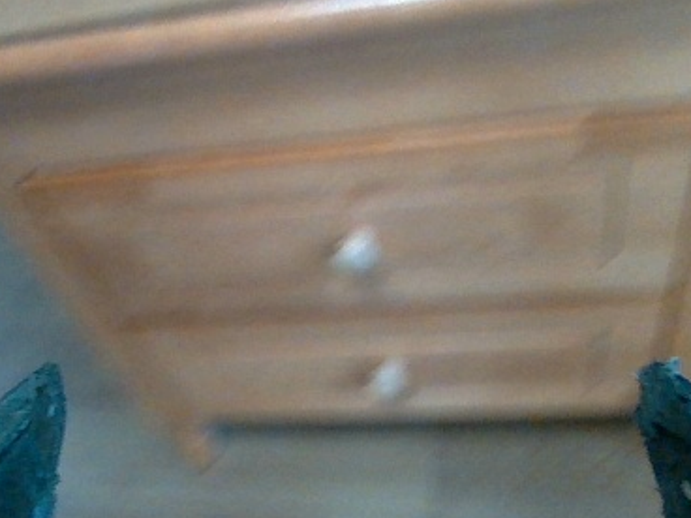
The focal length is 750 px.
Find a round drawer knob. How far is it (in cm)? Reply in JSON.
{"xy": [357, 254], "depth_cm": 44.2}
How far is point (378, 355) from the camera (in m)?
0.548
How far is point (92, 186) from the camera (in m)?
0.444
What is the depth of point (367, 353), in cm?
54.7
